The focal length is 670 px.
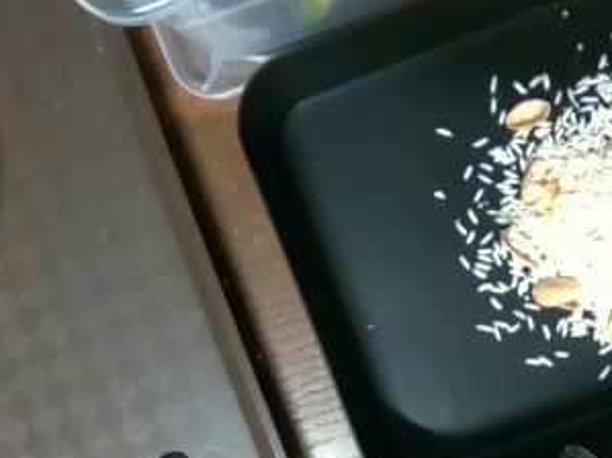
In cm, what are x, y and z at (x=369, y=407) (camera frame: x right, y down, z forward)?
(2.7, 7.5, 27.3)

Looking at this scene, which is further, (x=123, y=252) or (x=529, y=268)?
(x=123, y=252)

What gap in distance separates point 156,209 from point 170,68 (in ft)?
0.19

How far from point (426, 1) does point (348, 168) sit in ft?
0.23

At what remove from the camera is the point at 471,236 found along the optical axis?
27.1 centimetres

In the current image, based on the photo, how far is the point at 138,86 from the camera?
286 mm

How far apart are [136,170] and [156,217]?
0.071ft

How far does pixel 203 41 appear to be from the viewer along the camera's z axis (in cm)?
28.1

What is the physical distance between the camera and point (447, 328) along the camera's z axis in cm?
27.3

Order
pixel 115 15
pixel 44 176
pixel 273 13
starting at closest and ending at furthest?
pixel 115 15 → pixel 273 13 → pixel 44 176

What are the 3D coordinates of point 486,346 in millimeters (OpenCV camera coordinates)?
(76, 49, 271)

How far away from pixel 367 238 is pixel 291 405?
7.9cm

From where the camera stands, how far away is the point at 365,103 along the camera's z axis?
0.28m

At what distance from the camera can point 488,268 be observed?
27.0 centimetres

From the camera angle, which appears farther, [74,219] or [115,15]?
[74,219]

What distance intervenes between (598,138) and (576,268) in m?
0.05

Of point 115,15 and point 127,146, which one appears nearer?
point 115,15

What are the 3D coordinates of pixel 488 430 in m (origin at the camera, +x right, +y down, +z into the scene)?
(0.078, 0.086, 0.273)

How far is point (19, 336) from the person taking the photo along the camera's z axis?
29.6 cm

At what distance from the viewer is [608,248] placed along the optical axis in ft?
0.86

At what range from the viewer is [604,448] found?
0.26 metres

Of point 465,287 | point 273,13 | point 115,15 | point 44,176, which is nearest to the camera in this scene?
point 115,15

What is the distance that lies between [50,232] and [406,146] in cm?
15.5
